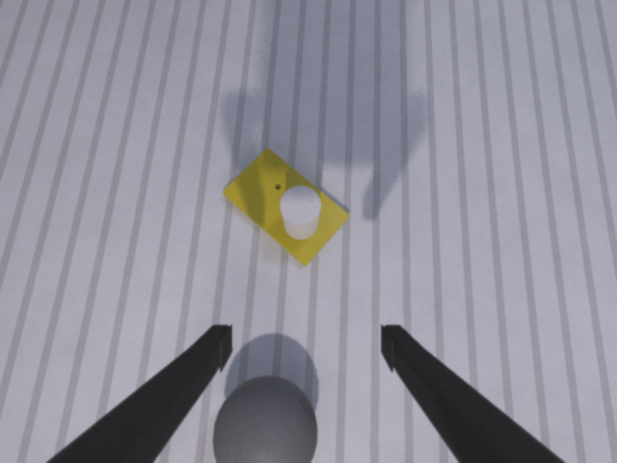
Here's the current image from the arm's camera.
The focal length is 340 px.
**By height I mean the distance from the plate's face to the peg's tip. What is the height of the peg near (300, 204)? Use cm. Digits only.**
5

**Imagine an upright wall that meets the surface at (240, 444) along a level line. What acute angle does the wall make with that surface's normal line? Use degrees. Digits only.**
22

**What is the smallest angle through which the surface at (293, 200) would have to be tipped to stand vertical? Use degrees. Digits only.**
90

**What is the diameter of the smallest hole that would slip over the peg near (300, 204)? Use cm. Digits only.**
3

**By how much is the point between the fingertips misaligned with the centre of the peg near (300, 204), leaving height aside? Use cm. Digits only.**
8

